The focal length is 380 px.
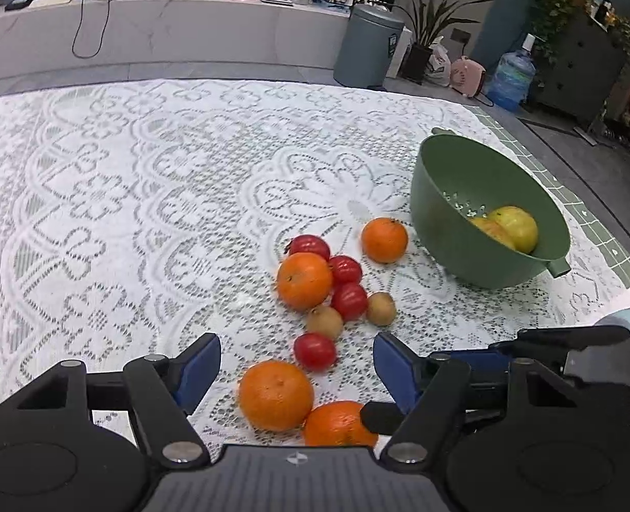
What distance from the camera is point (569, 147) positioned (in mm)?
2323

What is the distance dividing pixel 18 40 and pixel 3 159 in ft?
4.60

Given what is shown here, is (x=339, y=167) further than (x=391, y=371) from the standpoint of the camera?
Yes

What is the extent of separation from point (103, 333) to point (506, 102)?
9.055ft

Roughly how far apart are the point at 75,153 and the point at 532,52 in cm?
286.3

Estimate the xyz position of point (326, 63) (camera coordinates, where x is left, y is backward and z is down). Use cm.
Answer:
(-6.5, -178.6, -97.9)

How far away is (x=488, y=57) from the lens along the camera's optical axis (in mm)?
2331

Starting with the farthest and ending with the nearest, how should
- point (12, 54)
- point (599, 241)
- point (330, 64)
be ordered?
point (330, 64) > point (12, 54) > point (599, 241)

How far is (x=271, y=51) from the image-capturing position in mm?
1636

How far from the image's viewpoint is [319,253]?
0.33 metres

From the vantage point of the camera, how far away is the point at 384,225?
0.35 m

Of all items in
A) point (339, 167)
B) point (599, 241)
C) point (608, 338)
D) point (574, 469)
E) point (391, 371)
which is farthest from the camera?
point (599, 241)

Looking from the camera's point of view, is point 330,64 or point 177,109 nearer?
point 177,109

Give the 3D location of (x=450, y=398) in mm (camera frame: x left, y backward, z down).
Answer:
(-32, -82, 33)

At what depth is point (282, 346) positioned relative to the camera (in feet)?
0.93

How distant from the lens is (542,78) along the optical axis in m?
2.29

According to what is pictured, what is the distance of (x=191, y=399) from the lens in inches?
4.25

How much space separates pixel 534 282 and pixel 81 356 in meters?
0.47

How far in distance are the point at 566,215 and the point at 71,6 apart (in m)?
1.80

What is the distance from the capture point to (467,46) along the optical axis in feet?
7.38

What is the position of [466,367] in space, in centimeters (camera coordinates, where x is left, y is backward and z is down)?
(-4.3, -10.0, 3.2)

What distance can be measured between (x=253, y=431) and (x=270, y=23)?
5.752 feet

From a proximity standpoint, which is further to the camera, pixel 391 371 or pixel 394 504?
pixel 391 371
